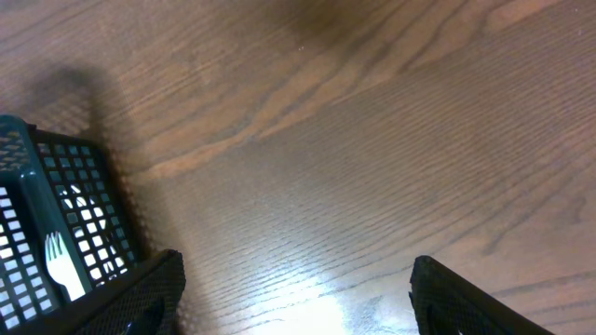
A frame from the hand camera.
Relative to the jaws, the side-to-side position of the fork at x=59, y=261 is 240 millimeters left.
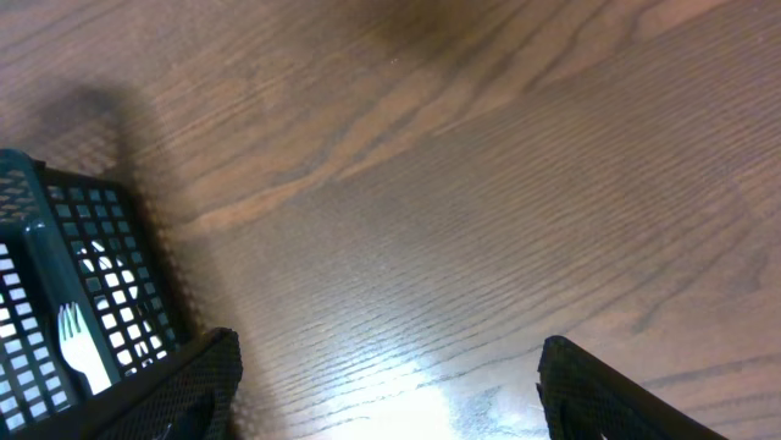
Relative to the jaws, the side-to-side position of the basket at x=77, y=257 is 186 millimeters left.
